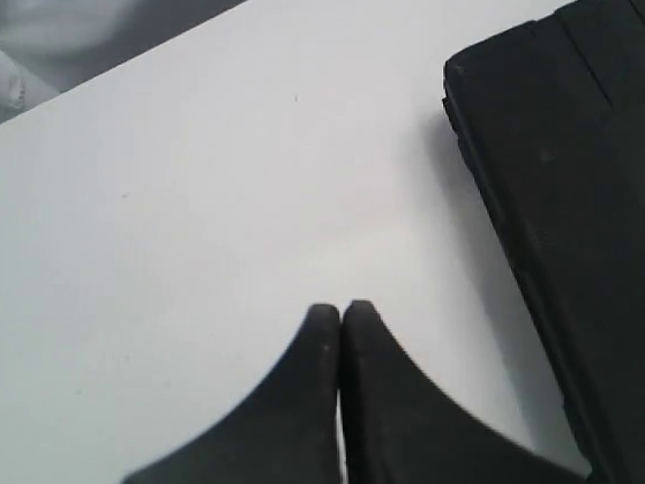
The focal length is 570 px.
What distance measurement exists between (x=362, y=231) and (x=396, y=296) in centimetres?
5.2

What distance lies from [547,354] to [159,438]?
253 millimetres

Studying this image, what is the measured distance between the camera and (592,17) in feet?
1.038

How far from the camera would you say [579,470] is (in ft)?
0.967

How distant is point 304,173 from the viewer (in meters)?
0.422

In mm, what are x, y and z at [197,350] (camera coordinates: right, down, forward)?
(-86, 75, 402)

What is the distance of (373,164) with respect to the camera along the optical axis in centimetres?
40.2

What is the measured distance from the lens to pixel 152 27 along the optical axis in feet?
2.311

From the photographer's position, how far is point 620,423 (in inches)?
9.50

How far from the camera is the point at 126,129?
0.511 m

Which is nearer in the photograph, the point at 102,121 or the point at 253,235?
the point at 253,235

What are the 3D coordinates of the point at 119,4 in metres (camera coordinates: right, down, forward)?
(-0.240, -0.282, 0.671)

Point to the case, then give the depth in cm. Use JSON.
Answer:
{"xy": [595, 228], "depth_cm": 27.4}

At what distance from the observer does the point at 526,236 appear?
28.8 centimetres

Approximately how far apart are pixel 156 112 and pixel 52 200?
0.395ft

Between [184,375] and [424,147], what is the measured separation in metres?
0.229

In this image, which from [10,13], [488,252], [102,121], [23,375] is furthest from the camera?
[10,13]

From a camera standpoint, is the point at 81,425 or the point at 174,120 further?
the point at 174,120
